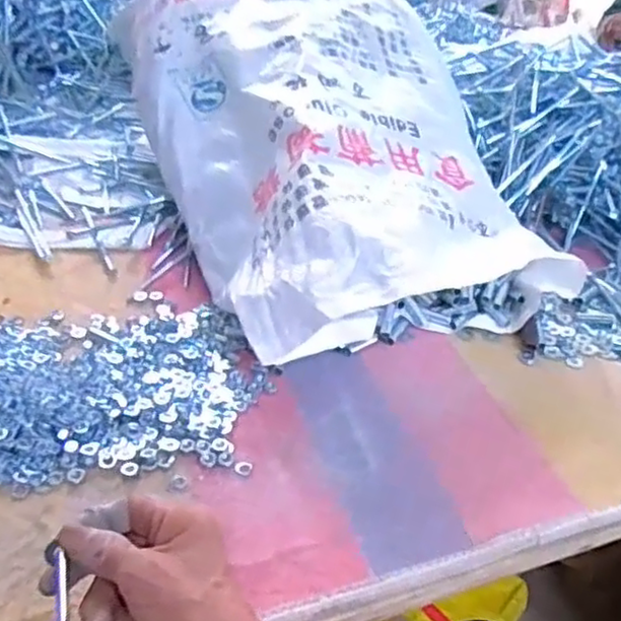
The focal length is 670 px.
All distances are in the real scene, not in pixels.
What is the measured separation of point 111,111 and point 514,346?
0.882m

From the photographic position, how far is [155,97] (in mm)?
904

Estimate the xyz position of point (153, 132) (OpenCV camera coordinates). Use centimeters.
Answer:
(-19.6, -22.7, 90.3)

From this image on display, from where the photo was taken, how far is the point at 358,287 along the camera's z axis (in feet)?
2.002

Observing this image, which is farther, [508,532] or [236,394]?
[236,394]

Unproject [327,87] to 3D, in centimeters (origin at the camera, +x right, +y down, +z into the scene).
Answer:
(2.2, -26.3, 81.1)

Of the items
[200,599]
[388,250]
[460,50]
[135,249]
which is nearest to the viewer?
[200,599]

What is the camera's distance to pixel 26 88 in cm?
129.1

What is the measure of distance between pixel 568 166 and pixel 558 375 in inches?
14.22

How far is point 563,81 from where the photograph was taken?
3.239ft

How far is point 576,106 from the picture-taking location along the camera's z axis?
0.960 meters

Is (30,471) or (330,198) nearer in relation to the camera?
(30,471)

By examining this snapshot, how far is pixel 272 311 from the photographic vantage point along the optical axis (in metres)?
0.625

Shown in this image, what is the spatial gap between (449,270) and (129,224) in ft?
1.534

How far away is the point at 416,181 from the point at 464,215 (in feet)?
0.242

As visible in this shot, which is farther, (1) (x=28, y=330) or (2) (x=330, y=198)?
(1) (x=28, y=330)

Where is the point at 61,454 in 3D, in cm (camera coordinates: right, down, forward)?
(-20.1, 11.8, 57.9)

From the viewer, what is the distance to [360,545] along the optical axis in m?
0.516

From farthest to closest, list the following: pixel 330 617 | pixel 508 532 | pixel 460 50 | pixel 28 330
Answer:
1. pixel 460 50
2. pixel 28 330
3. pixel 508 532
4. pixel 330 617

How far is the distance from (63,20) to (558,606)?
1328 millimetres

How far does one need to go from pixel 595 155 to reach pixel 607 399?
15.82 inches

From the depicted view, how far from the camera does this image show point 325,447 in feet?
1.974

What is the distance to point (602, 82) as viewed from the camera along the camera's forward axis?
3.239 ft
